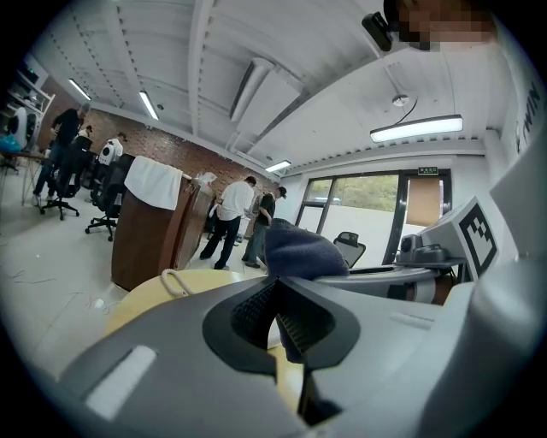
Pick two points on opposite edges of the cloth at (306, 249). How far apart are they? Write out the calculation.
Actual size ≈ 7.7 cm
Edges: (265, 246), (341, 253)
Size in the image = √((341 - 265)² + (253 - 246)²) = 76 px
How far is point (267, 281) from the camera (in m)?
0.094
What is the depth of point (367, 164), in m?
2.142
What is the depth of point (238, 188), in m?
1.726
